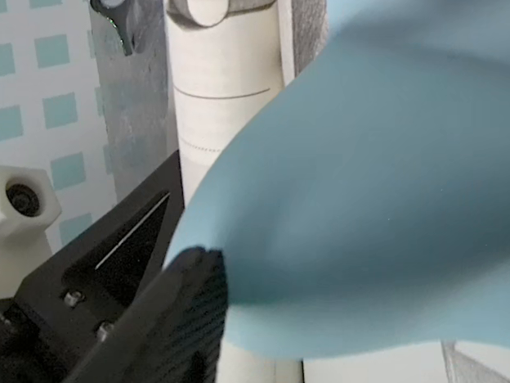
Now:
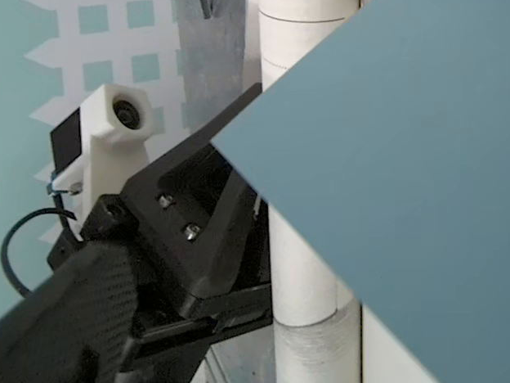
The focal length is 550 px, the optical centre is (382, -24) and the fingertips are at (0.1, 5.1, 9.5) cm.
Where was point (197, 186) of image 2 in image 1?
[112, 275]
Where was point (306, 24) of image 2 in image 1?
[226, 101]
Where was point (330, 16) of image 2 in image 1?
[253, 89]
